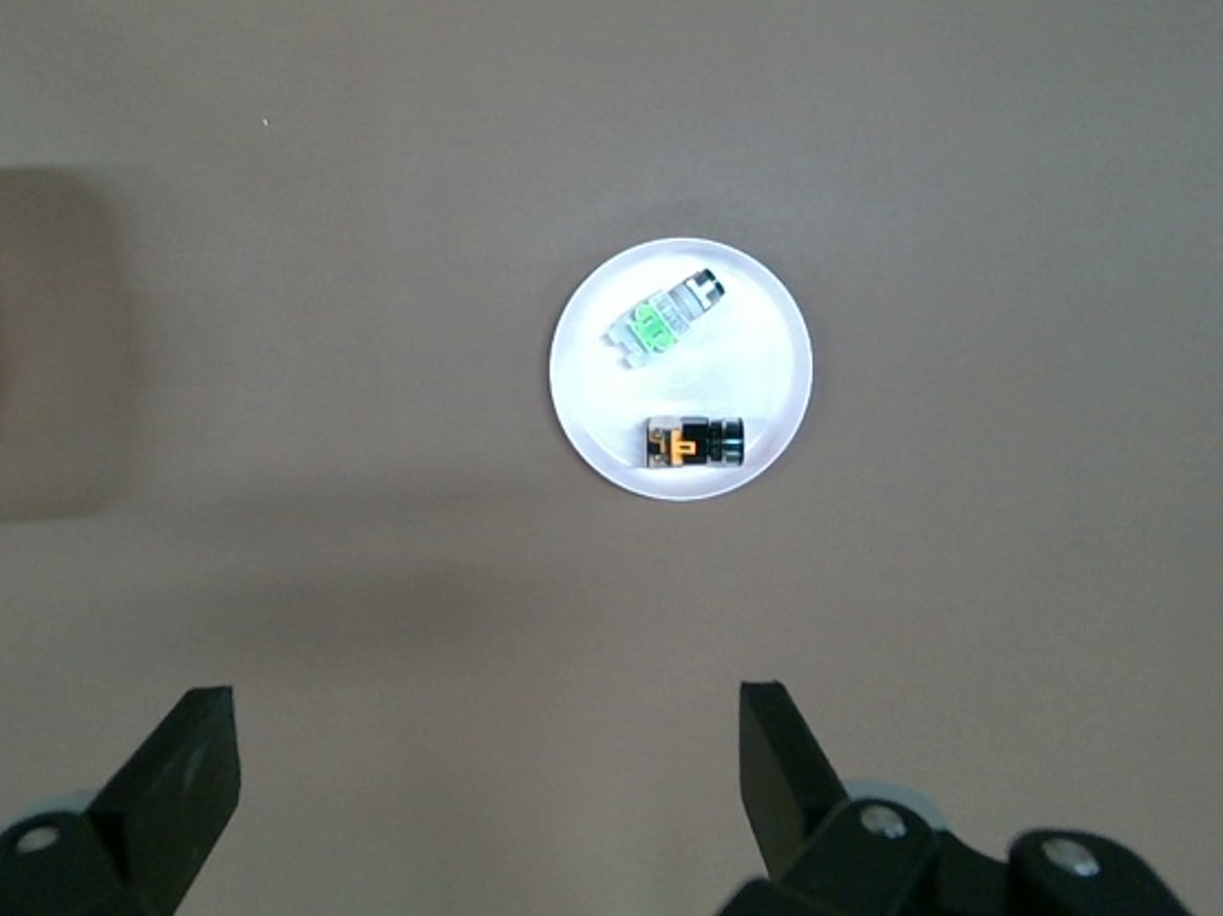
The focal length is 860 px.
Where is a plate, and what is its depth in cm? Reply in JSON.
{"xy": [742, 363], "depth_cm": 61.4}
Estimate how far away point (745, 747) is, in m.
0.144
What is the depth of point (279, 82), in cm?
60.9
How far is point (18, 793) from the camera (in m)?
0.644
